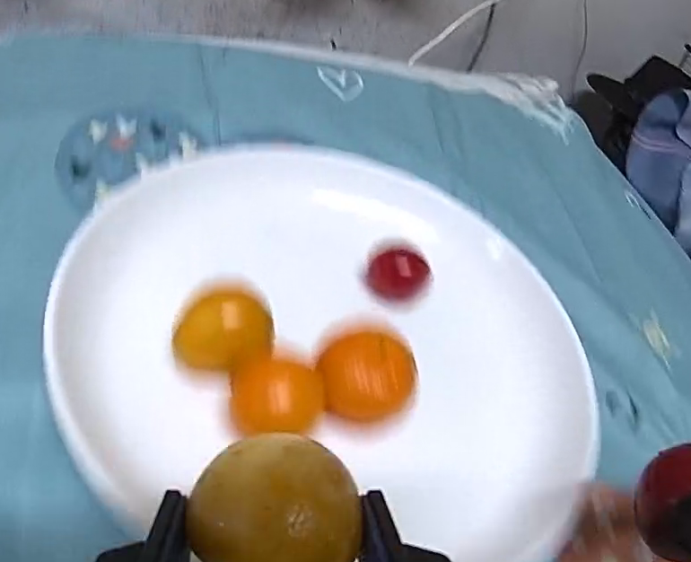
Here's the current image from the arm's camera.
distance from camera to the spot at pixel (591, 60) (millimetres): 1149
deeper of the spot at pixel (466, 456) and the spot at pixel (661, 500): spot at pixel (466, 456)
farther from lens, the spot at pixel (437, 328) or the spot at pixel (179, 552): spot at pixel (437, 328)
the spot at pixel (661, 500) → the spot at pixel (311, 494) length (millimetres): 124
